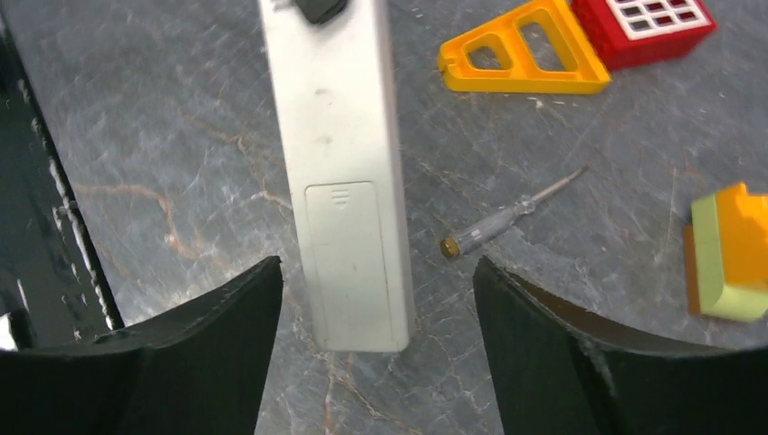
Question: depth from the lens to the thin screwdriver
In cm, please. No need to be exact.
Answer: 26

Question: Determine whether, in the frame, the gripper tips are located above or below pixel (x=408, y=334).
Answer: Above

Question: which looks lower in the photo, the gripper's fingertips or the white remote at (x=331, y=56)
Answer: The gripper's fingertips

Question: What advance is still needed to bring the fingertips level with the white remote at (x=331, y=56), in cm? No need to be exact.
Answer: 3

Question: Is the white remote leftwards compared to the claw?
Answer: Yes

